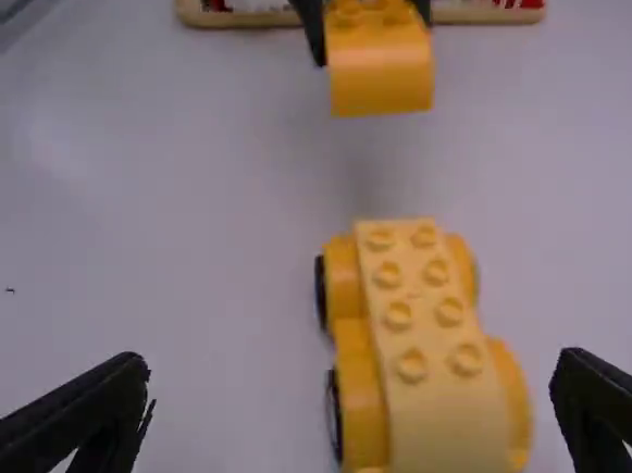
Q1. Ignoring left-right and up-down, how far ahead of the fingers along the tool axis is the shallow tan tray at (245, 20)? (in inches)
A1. 13.8 in ahead.

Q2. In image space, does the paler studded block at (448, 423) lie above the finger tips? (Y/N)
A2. N.

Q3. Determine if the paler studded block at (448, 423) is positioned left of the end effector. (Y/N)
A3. N

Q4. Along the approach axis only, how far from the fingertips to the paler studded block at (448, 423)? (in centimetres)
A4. Approximately 0.7 cm.

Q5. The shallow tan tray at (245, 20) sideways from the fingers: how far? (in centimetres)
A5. From here, 9.6 cm left.

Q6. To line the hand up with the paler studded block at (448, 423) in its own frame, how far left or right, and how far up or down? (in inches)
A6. Move 1.0 in right and 1.0 in down.

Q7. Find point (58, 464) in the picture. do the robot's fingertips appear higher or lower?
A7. The robot's fingertips are higher in the picture.

